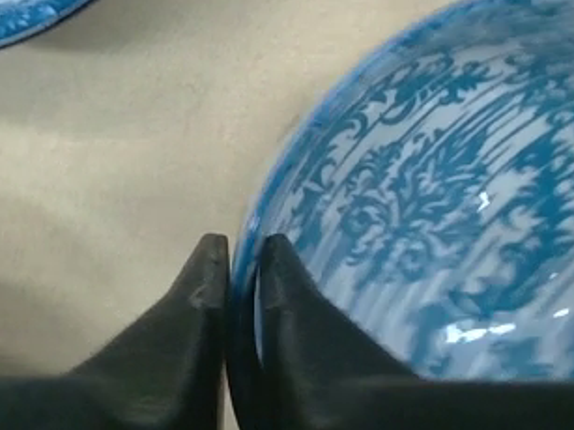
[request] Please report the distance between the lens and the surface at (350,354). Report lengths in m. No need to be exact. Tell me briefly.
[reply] About 0.09 m.
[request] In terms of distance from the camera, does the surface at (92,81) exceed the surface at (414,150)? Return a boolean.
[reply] true
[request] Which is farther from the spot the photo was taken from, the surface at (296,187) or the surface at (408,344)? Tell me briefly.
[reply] That would be the surface at (408,344).
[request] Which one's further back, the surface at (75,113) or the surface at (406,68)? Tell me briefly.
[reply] That would be the surface at (75,113).
